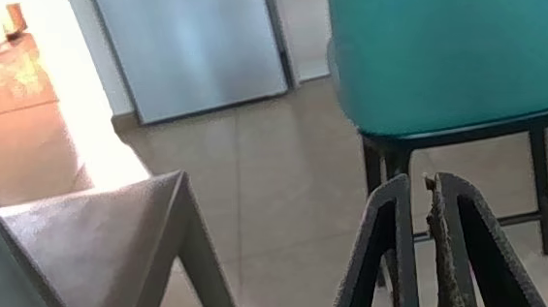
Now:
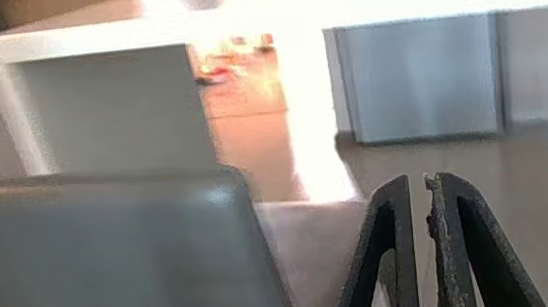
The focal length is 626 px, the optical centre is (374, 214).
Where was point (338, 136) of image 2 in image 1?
[115, 119]
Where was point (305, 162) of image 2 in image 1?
[86, 152]
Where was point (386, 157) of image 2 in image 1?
[174, 133]
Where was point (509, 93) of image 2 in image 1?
[291, 52]
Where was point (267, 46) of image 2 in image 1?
[21, 33]
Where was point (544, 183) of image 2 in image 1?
[339, 136]
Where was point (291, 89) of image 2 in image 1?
[56, 77]
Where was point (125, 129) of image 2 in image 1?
out of view
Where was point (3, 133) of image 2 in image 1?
out of view
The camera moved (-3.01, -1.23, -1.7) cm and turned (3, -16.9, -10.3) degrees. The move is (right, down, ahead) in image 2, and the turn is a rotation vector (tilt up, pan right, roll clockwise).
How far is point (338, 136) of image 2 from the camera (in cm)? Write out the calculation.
Same point in image 1: (115, 119)
Lens distortion: small
With the camera's turn undone = (115, 119) rotated by (-3, 16.9, 10.3) degrees = (329, 132)
Disparity in x = 329 - 338 = -9 px, too small to triangulate
Depth by eye ≈ 291.2 cm
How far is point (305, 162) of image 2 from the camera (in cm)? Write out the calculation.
Same point in image 1: (86, 152)
Lens distortion: small
With the camera's turn undone = (86, 152) rotated by (-3, 16.9, 10.3) degrees = (299, 158)
Disparity in x = 299 - 305 = -6 px, too small to triangulate
Depth by eye ≈ 269.6 cm
